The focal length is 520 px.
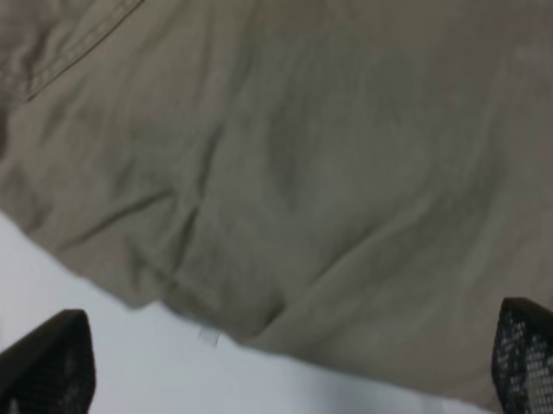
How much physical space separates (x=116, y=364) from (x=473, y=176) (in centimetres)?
19.3

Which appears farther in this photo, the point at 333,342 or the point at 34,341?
the point at 333,342

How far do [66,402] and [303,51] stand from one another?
0.561 feet

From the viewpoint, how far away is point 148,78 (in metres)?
0.23

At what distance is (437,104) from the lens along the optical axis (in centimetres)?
22.6

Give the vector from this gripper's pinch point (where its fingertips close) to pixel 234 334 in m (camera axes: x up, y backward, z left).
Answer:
(-0.024, -0.108, 0.022)

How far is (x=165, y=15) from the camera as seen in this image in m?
0.23

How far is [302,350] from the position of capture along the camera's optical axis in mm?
231

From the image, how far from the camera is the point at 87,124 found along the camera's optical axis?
0.22 meters

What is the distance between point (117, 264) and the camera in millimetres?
223

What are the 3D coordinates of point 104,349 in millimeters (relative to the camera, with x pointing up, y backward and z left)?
(-70, -263, 85)

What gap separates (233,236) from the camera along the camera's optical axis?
22.6 cm

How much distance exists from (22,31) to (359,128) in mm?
152

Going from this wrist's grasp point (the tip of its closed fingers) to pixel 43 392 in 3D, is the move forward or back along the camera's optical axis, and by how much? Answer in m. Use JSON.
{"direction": "back", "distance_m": 0.024}

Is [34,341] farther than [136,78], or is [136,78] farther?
[136,78]

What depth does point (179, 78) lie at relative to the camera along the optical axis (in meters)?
0.23

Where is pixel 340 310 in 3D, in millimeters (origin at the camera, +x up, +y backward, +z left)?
(-44, -227, -29)

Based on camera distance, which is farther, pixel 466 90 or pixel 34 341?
pixel 466 90

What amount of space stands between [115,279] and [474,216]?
15.8cm

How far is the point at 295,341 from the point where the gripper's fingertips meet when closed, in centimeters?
11.3

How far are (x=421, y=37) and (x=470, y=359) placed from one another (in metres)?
0.14

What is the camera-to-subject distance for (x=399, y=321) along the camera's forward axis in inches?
9.04

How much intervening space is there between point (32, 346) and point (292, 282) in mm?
139

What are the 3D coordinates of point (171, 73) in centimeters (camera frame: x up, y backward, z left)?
(5.9, -22.8, 4.5)

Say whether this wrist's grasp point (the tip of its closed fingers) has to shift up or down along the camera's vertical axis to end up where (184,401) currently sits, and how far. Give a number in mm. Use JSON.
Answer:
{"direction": "down", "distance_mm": 62}
